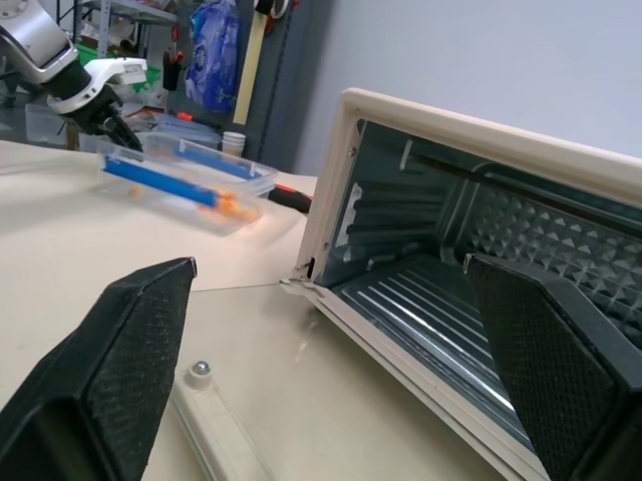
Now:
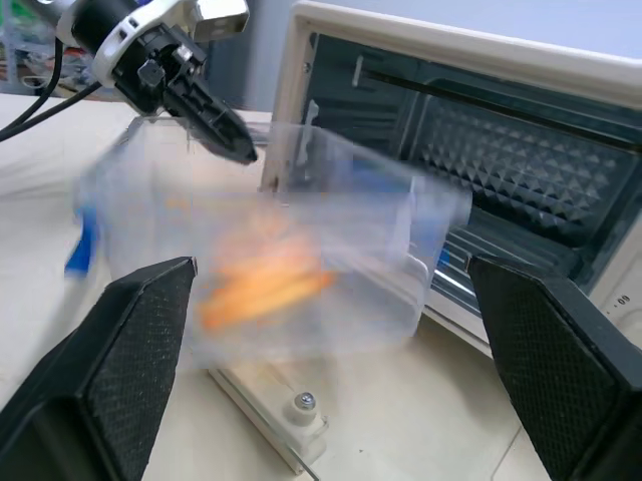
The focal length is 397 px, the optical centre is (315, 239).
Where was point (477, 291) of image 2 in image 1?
on the gripper
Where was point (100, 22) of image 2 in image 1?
moved
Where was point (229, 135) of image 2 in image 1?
moved
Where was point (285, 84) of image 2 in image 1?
[329, 166]
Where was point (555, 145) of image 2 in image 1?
[622, 246]
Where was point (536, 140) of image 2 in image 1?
[601, 236]
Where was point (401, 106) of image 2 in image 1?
[450, 190]
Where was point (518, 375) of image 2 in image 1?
on the gripper
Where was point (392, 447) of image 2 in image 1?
out of view
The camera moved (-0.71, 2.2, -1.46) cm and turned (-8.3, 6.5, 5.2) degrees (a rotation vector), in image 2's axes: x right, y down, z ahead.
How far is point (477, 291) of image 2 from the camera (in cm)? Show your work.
Same point in image 1: it moves with the camera, so can't triangulate
Depth by eye ≈ 9.7 cm
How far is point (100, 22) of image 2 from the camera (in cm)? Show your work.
Same point in image 1: it moved, so can't triangulate
Depth by eye ≈ 25.7 cm
